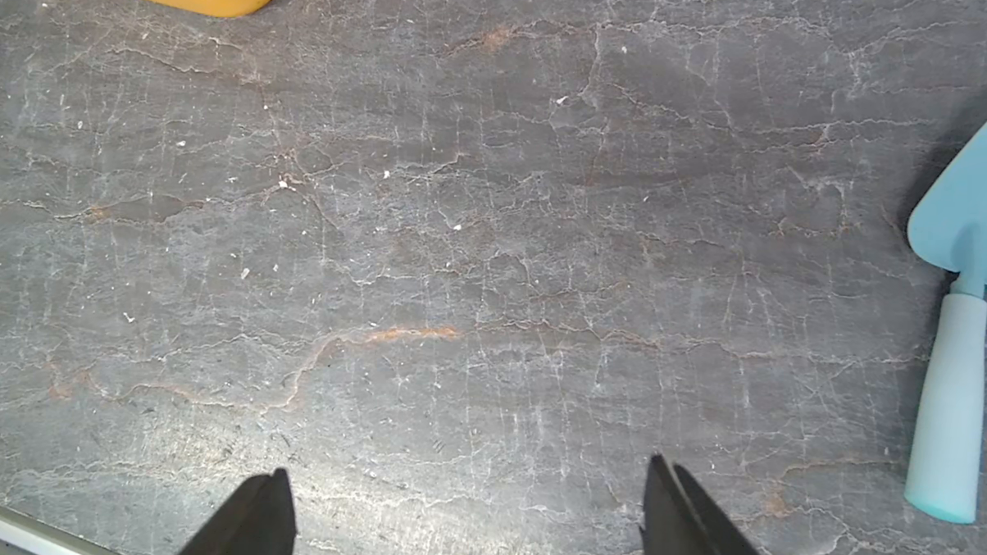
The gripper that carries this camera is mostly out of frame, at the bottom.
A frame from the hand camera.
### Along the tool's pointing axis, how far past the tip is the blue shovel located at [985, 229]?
19.5 centimeters

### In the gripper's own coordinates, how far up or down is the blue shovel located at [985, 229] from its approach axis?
down by 5.2 centimeters

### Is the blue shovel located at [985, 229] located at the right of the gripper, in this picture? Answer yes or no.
yes

